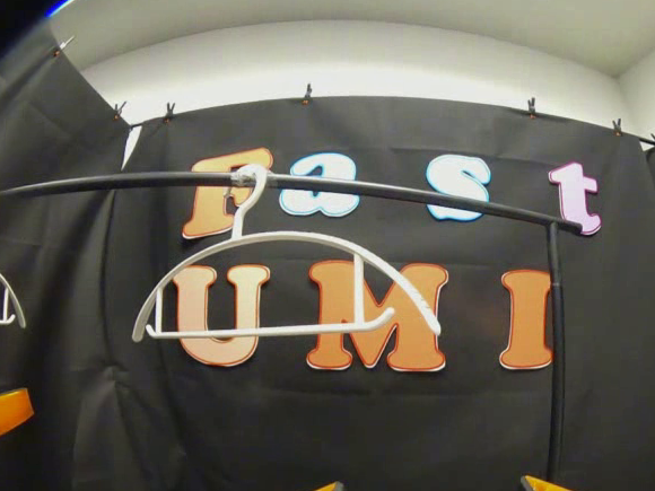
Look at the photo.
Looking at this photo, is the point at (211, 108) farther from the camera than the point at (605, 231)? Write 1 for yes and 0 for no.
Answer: 1
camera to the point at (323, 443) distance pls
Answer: roughly 84.7 cm
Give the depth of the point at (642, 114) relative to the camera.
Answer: roughly 158.2 cm
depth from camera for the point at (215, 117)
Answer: roughly 129.6 cm
